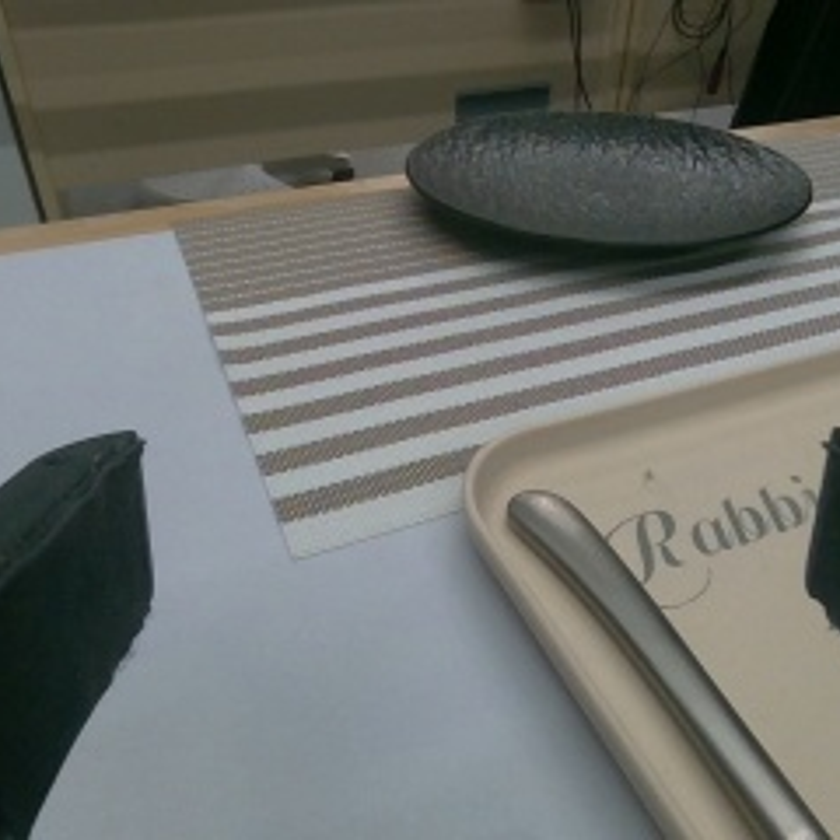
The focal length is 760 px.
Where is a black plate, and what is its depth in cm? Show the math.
Pixel: (600, 180)
Edge pixels: (407, 164), (809, 193)
Size in pixels = √((809 − 407)² + (193 − 164)²) = 403 px
Physical size ≈ 20.2 cm
Distance from the camera = focal length × physical size ÷ size in pixels = 760 × 20.2 ÷ 403 = 38.1 cm
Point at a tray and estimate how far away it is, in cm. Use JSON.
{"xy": [687, 467], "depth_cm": 23.3}
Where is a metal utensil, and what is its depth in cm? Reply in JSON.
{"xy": [547, 519], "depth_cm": 20.6}
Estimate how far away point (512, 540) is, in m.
0.207
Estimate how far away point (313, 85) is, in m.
1.384
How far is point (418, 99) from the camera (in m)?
1.470
